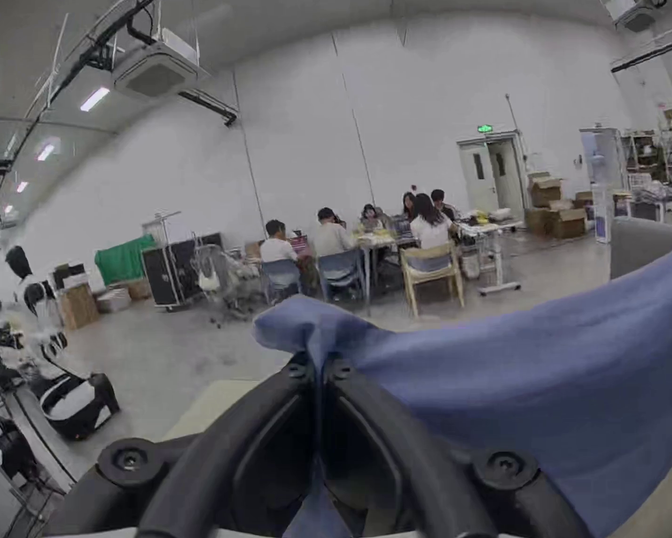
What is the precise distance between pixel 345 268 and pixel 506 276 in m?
2.124

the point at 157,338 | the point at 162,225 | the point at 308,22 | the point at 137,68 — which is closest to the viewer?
the point at 137,68

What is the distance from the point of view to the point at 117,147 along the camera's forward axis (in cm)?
600.2

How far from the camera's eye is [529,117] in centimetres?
440.1

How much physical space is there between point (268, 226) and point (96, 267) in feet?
27.571

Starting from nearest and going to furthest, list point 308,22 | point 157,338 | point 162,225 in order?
point 157,338, point 308,22, point 162,225

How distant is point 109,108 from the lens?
4.478 meters

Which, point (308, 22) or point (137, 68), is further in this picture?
point (308, 22)

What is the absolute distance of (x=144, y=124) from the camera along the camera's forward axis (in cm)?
570.1

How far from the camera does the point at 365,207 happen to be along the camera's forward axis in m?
4.578

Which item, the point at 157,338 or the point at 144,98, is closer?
the point at 144,98

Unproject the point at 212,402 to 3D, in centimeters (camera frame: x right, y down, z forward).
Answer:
(-57.7, 65.8, 110.6)

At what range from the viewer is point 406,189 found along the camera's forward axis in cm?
527.9

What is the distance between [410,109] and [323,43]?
8.460 feet

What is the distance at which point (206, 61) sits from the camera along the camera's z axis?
4.460 m

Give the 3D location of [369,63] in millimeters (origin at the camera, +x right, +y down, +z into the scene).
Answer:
(798, -4441, 4642)

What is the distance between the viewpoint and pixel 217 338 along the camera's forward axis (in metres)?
3.125

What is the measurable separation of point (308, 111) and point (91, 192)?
330.14 inches

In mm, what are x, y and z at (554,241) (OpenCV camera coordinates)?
(3902, -359, 3746)

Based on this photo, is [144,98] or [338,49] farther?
[338,49]

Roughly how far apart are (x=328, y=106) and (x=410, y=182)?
241.8 cm

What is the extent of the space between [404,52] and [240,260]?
5.524m

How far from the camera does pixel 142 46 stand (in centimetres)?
160.0
